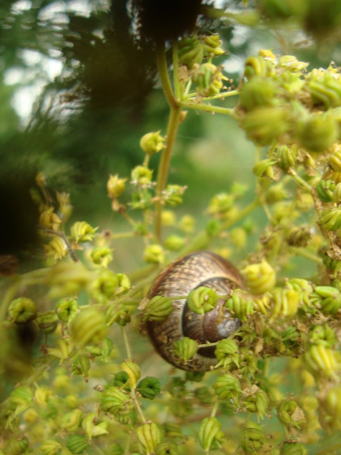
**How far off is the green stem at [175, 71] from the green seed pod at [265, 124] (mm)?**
30 millimeters.

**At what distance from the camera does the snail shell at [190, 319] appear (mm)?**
137 millimeters.

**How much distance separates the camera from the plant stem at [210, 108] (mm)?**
123 millimeters.

